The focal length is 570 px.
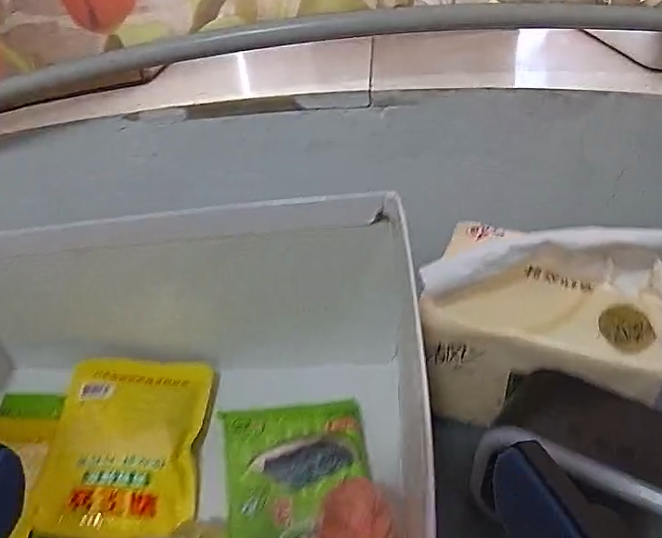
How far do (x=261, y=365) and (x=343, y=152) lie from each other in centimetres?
17.2

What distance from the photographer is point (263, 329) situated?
0.34 m

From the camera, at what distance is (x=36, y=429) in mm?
299

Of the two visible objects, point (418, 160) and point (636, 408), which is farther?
point (418, 160)

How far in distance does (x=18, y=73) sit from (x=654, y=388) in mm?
471

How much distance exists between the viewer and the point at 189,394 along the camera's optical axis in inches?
12.81

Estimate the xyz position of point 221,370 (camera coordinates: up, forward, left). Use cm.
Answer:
(-6.6, 35.7, 7.0)

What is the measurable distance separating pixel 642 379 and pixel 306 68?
1.153ft

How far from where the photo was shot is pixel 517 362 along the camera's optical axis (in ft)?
0.87

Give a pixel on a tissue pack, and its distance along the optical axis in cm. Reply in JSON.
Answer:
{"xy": [549, 319], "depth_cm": 26.2}

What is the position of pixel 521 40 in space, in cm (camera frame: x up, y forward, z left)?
(21.3, 48.6, -18.5)

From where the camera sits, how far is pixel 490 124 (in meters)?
0.40

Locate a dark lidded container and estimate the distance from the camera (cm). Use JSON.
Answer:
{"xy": [633, 469], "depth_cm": 19.9}

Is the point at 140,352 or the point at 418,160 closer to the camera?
the point at 140,352

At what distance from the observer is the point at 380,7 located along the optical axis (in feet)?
1.20

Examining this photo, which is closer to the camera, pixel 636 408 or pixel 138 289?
pixel 636 408

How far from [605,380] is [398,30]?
261mm

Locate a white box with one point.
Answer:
[412,385]

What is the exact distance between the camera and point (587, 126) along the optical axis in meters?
0.39

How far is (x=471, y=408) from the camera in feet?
0.98

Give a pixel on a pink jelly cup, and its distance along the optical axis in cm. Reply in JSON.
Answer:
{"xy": [355, 527], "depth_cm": 24.7}
